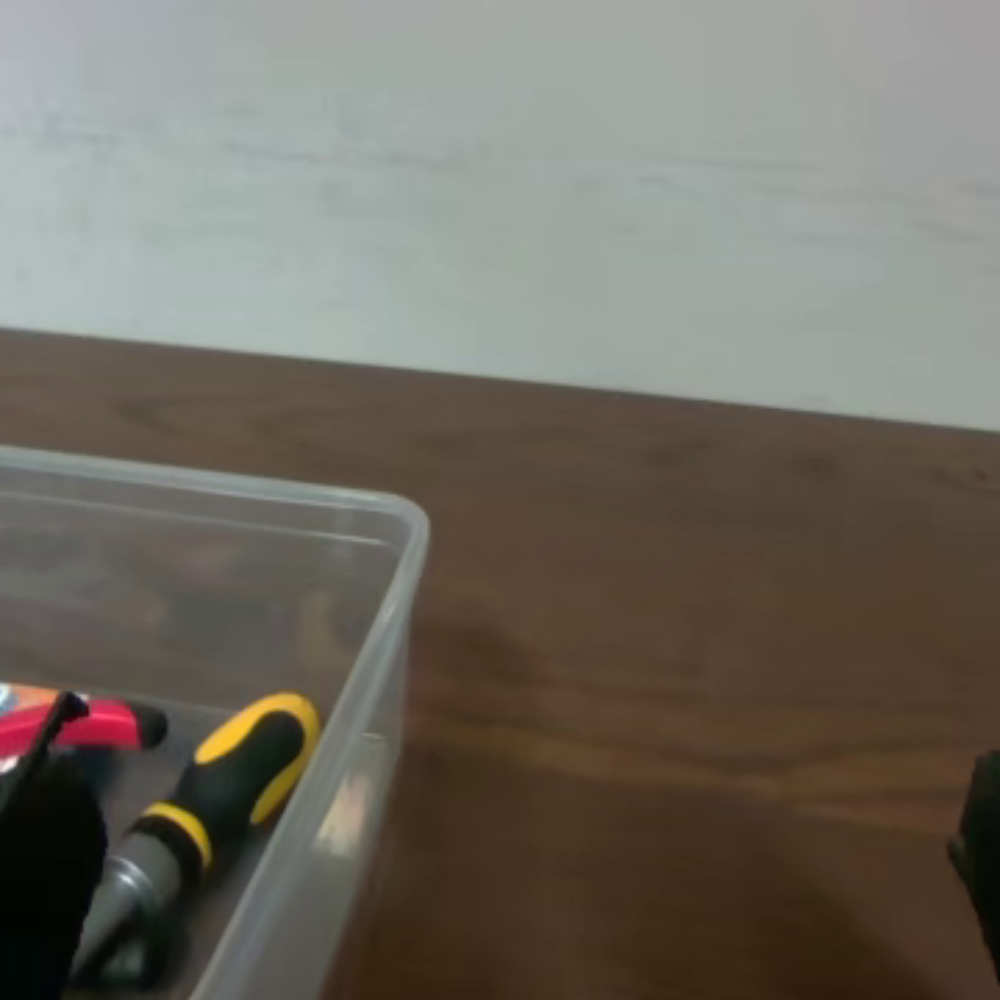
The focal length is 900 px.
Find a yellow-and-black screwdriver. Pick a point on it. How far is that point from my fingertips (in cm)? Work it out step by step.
Where the fingertips would meet: pixel (520, 827), depth: about 9.5 cm
Yellow-and-black screwdriver: pixel (248, 762), depth: about 28.0 cm
Ahead = object depth - fingertip depth = 28.0 - 9.5 = 18.5 cm
Right of the fingertips: about -8.5 cm
Down from the fingertips: about 4.8 cm
Straight-line distance = sqrt(ahead^2 + right^2 + down^2) = sqrt(18.5^2 + (-8.5)^2 + 4.8^2) = 20.9 cm
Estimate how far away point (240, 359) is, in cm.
62.9
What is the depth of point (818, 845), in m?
0.30
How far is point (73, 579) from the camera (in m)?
0.34
